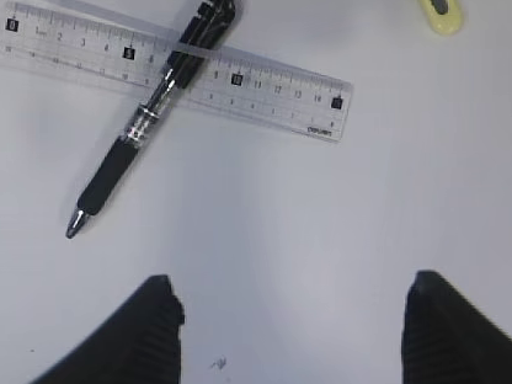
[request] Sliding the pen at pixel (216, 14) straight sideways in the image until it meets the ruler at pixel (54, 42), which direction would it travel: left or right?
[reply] Left
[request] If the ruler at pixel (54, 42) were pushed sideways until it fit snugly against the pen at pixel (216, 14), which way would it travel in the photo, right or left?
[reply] Right
